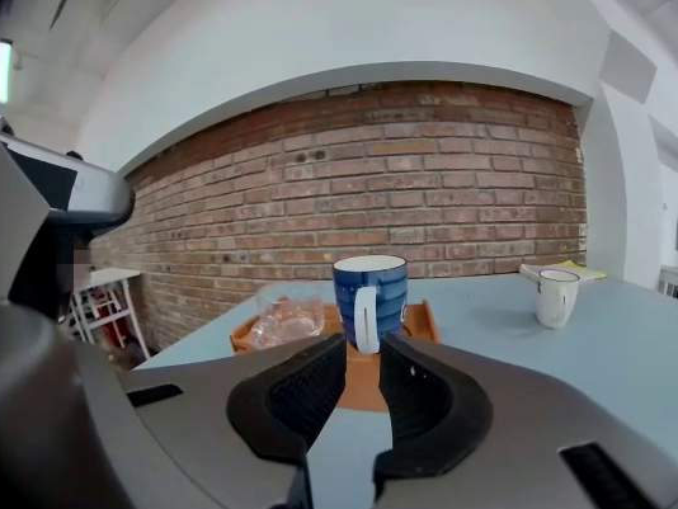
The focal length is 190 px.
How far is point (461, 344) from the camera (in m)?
0.27
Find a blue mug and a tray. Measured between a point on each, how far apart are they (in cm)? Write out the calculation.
Blue mug: pixel (368, 283), depth ≈ 16.2 cm
Tray: pixel (362, 396), depth ≈ 17.3 cm
Difference in the image plane ≈ 12.8 cm
Depth difference = 17.3 − 16.2 = 1.1 cm
Total distance = √(difference in the image plane² + depth difference²) = √(12.8² + 1.1²) = 12.8 cm
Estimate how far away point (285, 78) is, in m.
0.46
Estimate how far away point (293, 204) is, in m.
0.64
